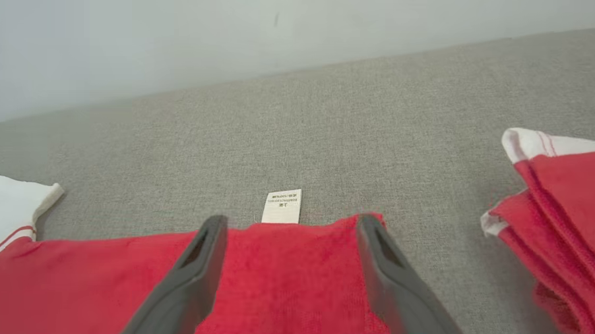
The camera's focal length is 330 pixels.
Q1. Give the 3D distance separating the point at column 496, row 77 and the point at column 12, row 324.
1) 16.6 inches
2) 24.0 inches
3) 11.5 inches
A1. 1) 16.6 inches

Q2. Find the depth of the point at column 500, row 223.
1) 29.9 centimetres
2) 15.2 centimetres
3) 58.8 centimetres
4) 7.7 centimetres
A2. 2) 15.2 centimetres

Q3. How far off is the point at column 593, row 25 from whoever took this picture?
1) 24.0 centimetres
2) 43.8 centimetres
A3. 2) 43.8 centimetres

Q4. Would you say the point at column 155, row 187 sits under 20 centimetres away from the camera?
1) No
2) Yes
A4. 1) No

